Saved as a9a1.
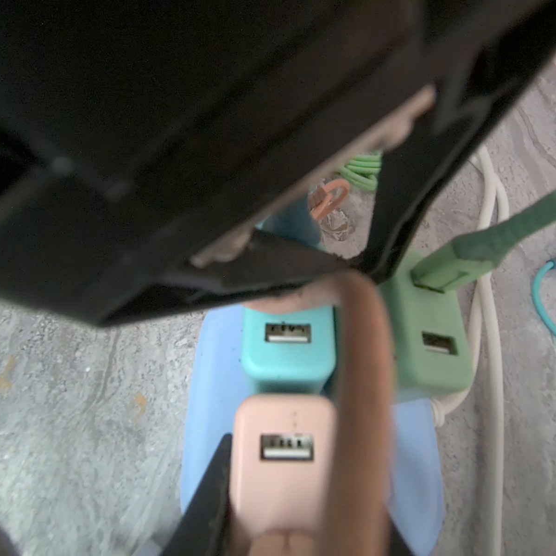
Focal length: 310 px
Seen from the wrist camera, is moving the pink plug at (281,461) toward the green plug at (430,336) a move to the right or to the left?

right

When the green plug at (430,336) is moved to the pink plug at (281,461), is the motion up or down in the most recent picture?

down

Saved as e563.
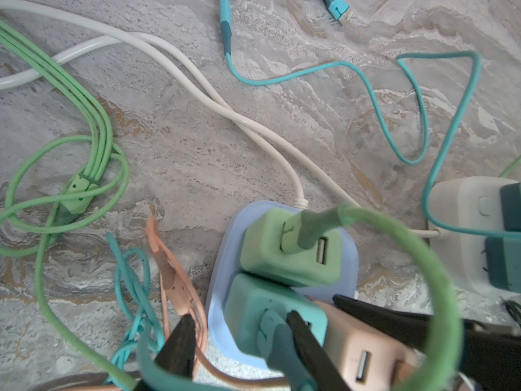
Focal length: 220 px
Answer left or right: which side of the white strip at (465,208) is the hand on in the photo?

left

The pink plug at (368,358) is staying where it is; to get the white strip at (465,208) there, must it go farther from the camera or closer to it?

closer

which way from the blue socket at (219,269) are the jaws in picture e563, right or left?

right

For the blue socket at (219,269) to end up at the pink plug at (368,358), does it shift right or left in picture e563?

right

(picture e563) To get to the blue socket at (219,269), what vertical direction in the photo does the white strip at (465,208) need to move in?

down

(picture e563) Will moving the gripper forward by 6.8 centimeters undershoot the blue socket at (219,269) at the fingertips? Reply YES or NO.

NO

